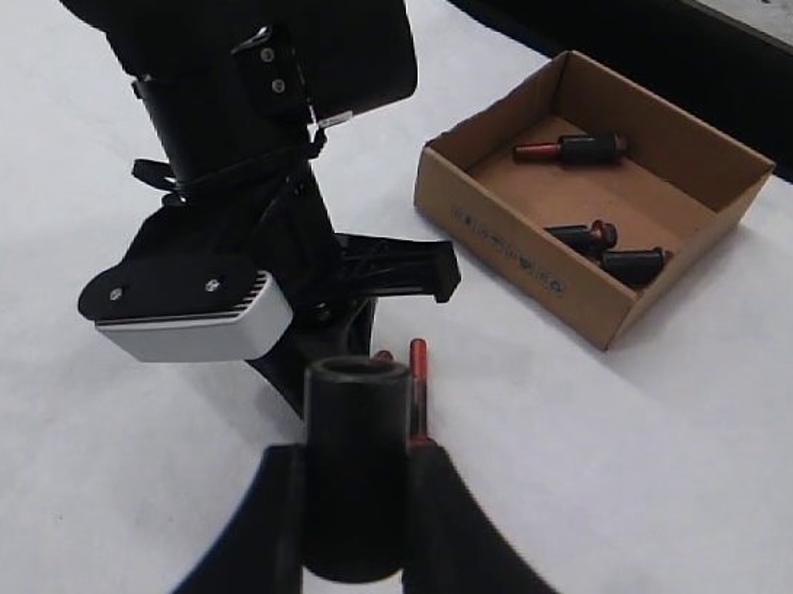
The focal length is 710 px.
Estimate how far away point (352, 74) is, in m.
0.238
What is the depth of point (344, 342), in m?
0.263
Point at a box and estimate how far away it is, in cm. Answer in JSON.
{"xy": [687, 182], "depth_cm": 44.5}
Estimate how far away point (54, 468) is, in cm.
34.3
